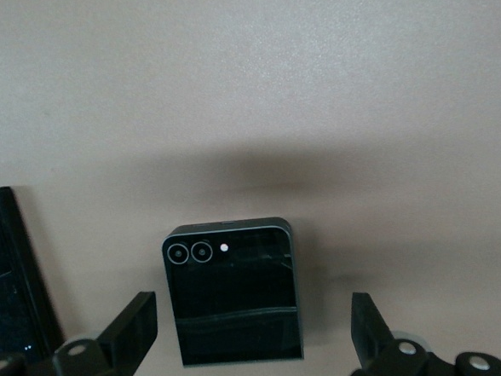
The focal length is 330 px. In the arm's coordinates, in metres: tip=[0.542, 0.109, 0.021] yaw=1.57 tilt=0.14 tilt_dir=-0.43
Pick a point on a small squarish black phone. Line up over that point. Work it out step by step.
Small squarish black phone: at (233, 295)
Spot straight below the gripper: (258, 281)
Error right in the image ≈ -0.015 m
Error up in the image ≈ -0.008 m
Image right, in the arm's axes = (cos(yaw), sin(yaw)) = (cos(1.57), sin(1.57)) = (0.001, 1.000)
Image up, in the arm's axes = (-sin(yaw), cos(yaw)) = (-1.000, 0.001)
Move = error right * image right + error up * image up = -0.015 * (0.001, 1.000) + (-0.008) * (-1.000, 0.001) = (0.008, -0.015) m
New position = tip + move = (0.542, 0.109) + (0.008, -0.015) = (0.550, 0.094) m
Distance to move = sqrt(0.008^2 + (-0.015)^2) = 0.017 m
Already lined up (within 0.02 m)? 0.017 < 0.02, so yes
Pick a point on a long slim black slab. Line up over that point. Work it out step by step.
Long slim black slab: at (16, 282)
Spot straight below the gripper: (258, 281)
Error right in the image ≈ -0.143 m
Error up in the image ≈ -0.004 m
Image right, in the arm's axes = (cos(yaw), sin(yaw)) = (cos(1.57), sin(1.57)) = (0.001, 1.000)
Image up, in the arm's axes = (-sin(yaw), cos(yaw)) = (-1.000, 0.001)
Move = error right * image right + error up * image up = -0.143 * (0.001, 1.000) + (-0.004) * (-1.000, 0.001) = (0.004, -0.143) m
New position = tip + move = (0.542, 0.109) + (0.004, -0.143) = (0.546, -0.034) m
Distance to move = sqrt(0.004^2 + (-0.143)^2) = 0.143 m
Already lined up (within 0.02 m)? 0.143 >= 0.02, so no
